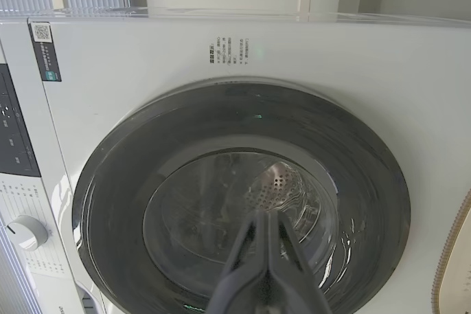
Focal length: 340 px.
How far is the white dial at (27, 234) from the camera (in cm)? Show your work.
Real size ≈ 5.2 cm
Edges: (15, 218), (37, 247)
Size in the image = √((37 − 15)² + (247 − 218)²) = 36 px
Depth = focal length × real size ÷ size in the image = 340 × 5.2 ÷ 36 = 49.1 cm
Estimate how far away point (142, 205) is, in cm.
45.7
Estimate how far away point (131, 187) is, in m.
0.43
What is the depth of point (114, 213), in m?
0.45
